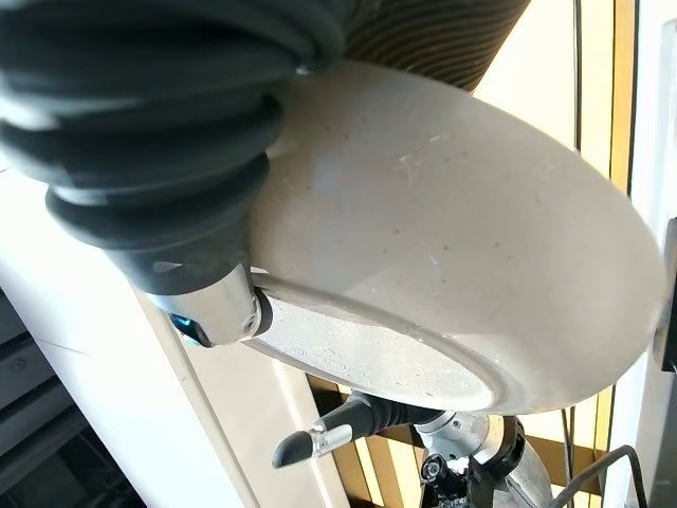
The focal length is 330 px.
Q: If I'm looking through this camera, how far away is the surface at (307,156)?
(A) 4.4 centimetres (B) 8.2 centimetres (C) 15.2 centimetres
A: (B) 8.2 centimetres
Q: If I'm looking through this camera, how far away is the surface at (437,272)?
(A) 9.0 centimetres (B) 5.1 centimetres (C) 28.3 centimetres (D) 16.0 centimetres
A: (A) 9.0 centimetres
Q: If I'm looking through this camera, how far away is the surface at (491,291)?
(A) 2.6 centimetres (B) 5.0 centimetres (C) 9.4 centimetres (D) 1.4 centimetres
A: (C) 9.4 centimetres
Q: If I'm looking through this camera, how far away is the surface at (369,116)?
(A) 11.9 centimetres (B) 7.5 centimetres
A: (B) 7.5 centimetres
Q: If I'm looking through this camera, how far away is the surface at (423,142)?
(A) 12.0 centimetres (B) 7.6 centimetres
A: (B) 7.6 centimetres
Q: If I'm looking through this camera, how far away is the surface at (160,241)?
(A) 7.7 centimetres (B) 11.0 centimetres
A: (A) 7.7 centimetres
